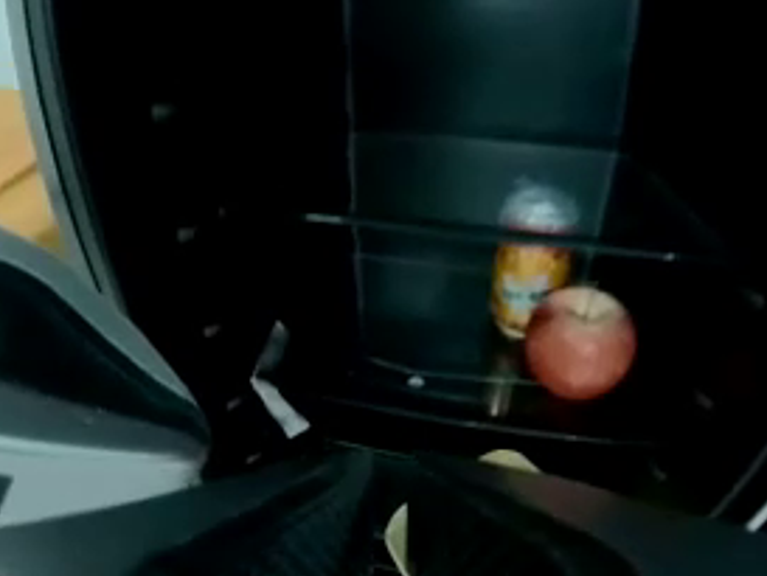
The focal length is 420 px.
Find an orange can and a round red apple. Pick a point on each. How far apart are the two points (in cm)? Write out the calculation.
Orange can: at (532, 262), depth ~ 30.0 cm
Round red apple: at (577, 344), depth ~ 24.9 cm
Offset across the image ~ 5.1 cm
Depth offset = 30.0 - 24.9 = 5.1 cm
Total distance = sqrt(offset across the image**2 + depth offset**2) = sqrt(5.1**2 + 5.1**2) = 7.2 cm
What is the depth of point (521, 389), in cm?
30.5
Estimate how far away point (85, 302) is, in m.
0.119
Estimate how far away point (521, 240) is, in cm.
20.7
